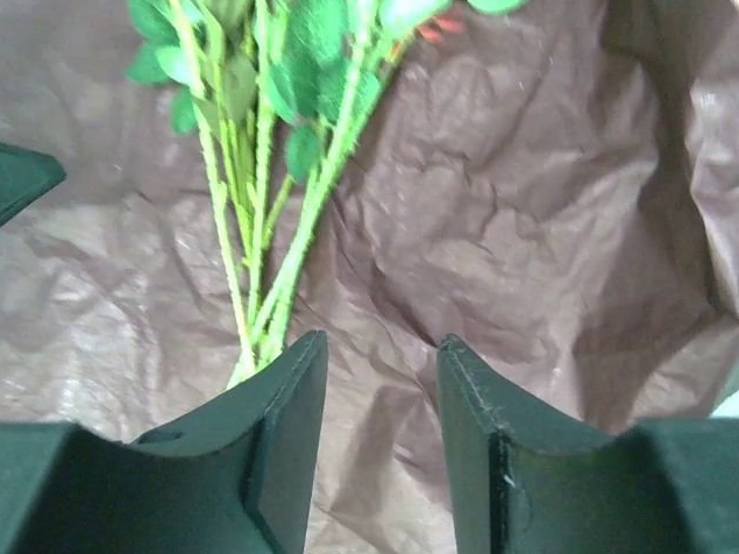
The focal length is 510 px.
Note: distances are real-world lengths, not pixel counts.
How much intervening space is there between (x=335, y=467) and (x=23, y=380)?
0.236 meters

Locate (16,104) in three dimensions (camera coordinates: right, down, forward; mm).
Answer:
(-234, -115, 342)

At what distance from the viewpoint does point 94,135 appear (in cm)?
33.3

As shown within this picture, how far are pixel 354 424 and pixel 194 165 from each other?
0.192 meters

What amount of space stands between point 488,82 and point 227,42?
0.482 ft

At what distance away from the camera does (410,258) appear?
0.986 feet

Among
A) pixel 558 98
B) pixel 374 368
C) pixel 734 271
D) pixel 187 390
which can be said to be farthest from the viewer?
pixel 187 390

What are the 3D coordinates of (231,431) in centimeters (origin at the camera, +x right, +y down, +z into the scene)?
(-2.1, 2.3, 7.7)

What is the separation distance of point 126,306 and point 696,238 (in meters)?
0.334

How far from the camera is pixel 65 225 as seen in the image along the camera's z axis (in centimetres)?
34.6

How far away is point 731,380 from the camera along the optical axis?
0.718ft

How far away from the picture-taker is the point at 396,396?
31.3cm

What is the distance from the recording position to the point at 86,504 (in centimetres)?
3.9

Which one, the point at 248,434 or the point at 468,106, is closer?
the point at 248,434

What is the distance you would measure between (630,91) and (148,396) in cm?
35.2

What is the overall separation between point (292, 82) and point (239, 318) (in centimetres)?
13.9

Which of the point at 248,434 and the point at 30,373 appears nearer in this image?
the point at 248,434

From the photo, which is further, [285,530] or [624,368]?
[624,368]

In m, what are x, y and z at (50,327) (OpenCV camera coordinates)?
(-0.223, 0.036, 0.358)

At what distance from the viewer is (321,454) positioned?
32.8cm

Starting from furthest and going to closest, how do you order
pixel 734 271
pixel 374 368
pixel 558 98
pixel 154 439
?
1. pixel 374 368
2. pixel 558 98
3. pixel 734 271
4. pixel 154 439

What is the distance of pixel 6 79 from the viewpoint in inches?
13.43

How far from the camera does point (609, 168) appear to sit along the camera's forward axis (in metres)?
0.271
